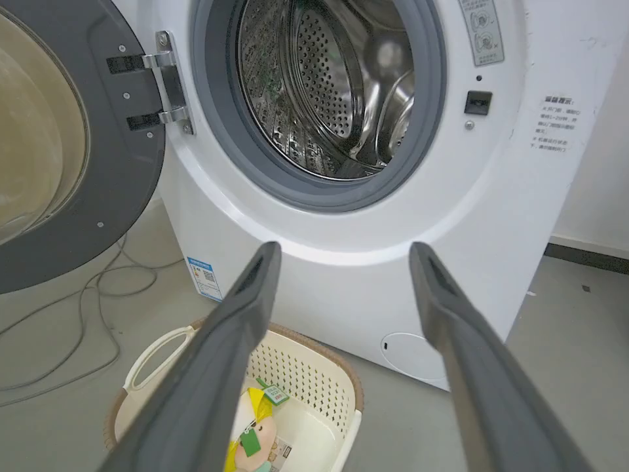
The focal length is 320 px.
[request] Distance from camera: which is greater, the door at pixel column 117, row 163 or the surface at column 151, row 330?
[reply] surface at column 151, row 330
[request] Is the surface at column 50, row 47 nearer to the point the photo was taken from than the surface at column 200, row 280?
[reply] yes
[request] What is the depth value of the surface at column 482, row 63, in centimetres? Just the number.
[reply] 27.9
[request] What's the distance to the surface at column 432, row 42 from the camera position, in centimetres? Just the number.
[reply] 28.9
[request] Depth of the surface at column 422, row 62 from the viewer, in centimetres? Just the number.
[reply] 30.0
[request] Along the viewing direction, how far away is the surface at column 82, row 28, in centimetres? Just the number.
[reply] 37.6
